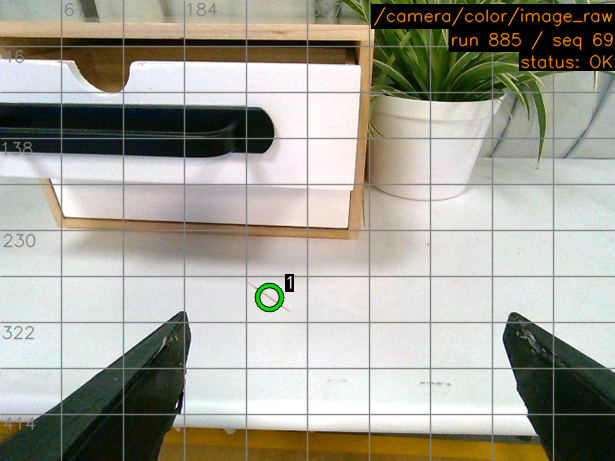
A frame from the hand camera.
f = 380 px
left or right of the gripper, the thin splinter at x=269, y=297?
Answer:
Left.
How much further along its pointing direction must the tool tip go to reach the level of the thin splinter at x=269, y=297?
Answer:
19.9 centimeters.
